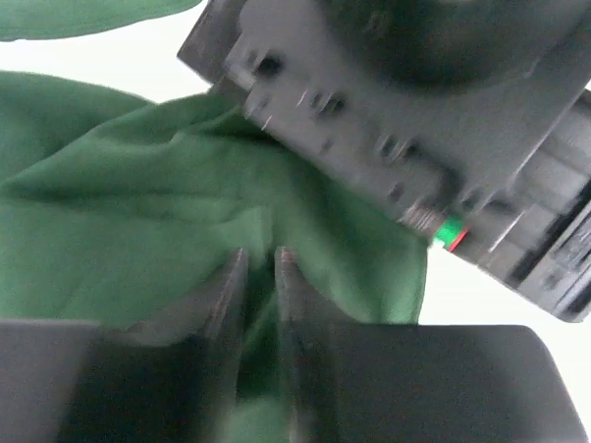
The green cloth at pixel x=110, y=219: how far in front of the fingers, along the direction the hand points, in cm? The gripper's remaining advance to be level with the green cloth at pixel x=110, y=219 is 1.6 centimetres.
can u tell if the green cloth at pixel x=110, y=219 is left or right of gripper To bring the tool in line with the green cloth at pixel x=110, y=219, nudge it left.
